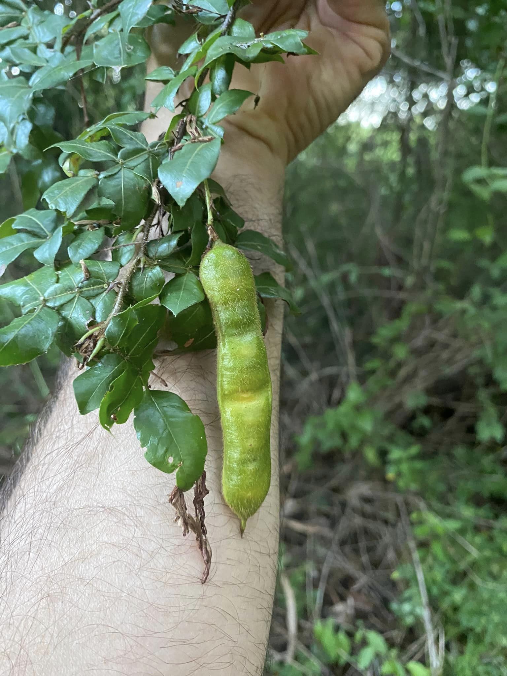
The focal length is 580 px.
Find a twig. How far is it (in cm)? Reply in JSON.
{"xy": [132, 266], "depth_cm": 24.5}
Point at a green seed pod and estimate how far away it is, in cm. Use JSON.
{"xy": [241, 379], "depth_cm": 26.8}
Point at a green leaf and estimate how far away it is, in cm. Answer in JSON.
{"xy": [171, 437], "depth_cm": 23.3}
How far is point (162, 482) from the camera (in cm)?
28.3
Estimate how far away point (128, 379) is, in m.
0.230
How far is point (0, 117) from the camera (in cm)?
29.1
